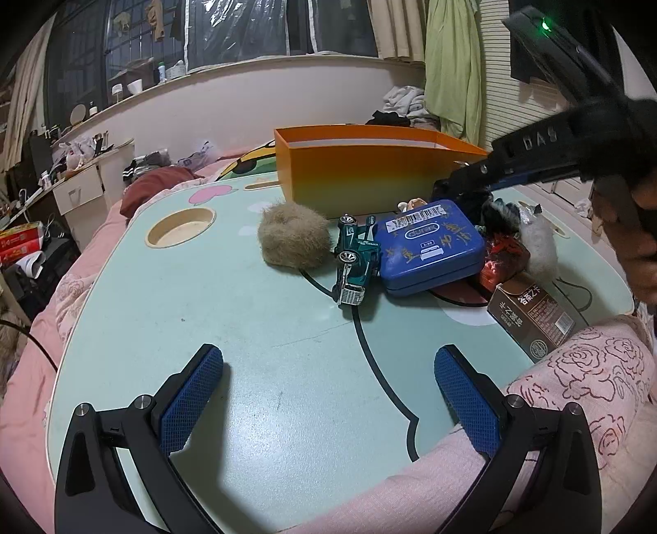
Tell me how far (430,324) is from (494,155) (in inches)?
3.85

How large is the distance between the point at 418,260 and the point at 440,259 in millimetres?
12

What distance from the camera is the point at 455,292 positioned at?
0.149 m

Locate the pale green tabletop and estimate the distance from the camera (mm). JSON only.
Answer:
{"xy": [230, 312], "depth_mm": 138}

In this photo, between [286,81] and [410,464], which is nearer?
[410,464]

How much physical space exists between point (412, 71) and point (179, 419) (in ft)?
5.931

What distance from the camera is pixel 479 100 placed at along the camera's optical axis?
0.802 m

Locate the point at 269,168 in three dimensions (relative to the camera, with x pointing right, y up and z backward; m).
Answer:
(-0.082, 0.153, -0.333)

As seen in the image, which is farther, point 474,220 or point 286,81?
point 286,81

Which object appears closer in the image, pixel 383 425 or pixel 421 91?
pixel 383 425

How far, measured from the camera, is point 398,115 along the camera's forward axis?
1.154 metres

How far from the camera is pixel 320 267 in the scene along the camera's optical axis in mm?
169

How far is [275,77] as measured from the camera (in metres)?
1.052

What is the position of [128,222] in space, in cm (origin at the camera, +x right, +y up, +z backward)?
(-74.2, 20.2, -71.3)

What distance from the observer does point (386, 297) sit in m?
0.149

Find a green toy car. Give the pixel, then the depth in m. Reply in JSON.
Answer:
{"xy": [355, 259], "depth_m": 0.130}

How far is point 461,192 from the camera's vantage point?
0.159m

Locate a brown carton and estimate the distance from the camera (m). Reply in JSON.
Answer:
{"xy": [534, 316], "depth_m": 0.105}

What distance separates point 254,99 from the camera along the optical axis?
3.631 ft

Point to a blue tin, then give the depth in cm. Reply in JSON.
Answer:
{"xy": [429, 245], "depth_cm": 13.6}

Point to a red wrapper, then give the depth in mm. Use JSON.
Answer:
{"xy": [503, 255], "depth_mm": 140}

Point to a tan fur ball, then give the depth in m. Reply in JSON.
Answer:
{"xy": [294, 236], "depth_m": 0.150}
